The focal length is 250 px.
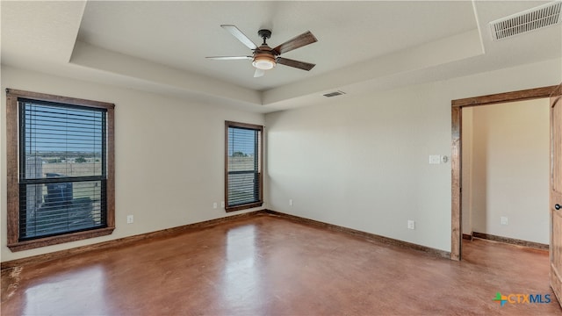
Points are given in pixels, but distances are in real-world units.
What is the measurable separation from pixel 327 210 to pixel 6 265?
4.62m

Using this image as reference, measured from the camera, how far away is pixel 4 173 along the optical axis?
9.74 ft

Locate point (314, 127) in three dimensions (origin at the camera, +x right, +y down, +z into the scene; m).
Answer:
(0.70, -0.62, 5.10)

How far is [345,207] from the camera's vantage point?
4.57m

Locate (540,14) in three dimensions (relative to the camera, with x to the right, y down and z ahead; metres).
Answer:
(2.03, -1.12, 1.94)

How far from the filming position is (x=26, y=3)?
1819 mm

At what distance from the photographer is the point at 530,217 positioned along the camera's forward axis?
3.75 metres

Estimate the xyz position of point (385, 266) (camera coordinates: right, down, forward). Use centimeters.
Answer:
(130, 135, 310)

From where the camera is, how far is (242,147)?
5.73 metres

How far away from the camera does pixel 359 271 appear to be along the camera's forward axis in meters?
2.95

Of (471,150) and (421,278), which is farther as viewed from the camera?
(471,150)

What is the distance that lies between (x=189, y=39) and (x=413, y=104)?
3.23 metres

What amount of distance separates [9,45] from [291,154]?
14.4ft

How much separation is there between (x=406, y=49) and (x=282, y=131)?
10.2ft

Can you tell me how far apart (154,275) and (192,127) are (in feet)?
8.94

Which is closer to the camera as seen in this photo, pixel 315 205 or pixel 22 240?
pixel 22 240

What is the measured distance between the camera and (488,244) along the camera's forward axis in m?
3.87

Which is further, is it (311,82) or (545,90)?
(311,82)

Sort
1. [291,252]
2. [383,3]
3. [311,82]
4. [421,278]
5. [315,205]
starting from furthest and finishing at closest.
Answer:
[315,205] > [311,82] > [291,252] > [421,278] > [383,3]

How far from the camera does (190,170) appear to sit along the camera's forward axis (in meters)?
4.75

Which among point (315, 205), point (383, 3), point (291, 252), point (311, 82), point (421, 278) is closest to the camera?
point (383, 3)

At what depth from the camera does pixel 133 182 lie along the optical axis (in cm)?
401

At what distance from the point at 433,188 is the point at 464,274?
113 cm
